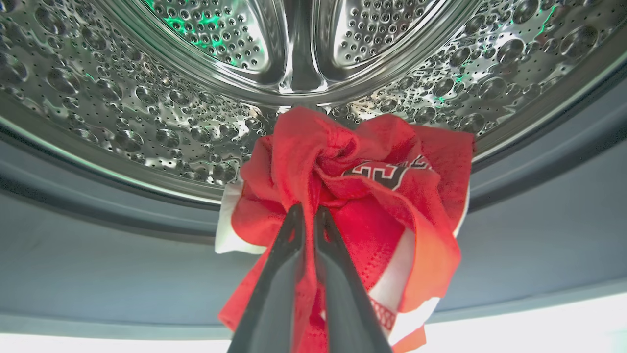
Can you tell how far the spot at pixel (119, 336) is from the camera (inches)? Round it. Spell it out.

five inches

